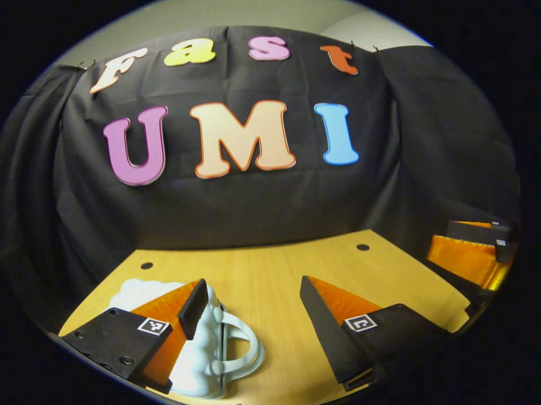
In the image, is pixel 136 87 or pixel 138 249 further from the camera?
pixel 138 249

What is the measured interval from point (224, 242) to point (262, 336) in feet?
1.50

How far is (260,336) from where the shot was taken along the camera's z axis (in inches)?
12.45

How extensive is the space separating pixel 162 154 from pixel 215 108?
0.26 metres

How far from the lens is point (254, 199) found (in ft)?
2.14

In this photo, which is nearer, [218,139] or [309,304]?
[309,304]

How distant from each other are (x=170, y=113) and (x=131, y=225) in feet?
1.78

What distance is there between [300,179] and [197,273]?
0.54 m

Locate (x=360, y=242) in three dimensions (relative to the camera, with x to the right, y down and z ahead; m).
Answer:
(0.418, 0.202, 0.746)

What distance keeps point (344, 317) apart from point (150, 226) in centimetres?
75.7

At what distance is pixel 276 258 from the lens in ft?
2.19

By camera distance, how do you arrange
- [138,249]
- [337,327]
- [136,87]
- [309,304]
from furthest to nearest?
[138,249], [136,87], [309,304], [337,327]

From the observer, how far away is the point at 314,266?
0.61 meters

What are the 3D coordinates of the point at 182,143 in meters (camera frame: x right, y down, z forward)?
(-0.297, -0.236, 0.539)

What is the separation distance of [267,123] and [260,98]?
0.12m

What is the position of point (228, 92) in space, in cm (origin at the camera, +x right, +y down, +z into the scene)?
(-13.7, -44.6, 51.7)

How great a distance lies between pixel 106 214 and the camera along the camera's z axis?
1.803 ft

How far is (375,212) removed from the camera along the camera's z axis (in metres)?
0.79

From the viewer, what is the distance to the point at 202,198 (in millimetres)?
621

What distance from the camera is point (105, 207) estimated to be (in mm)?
538

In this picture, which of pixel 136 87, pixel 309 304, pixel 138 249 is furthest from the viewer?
pixel 138 249

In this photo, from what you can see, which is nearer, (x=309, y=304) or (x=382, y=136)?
(x=309, y=304)

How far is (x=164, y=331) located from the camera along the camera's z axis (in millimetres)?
59
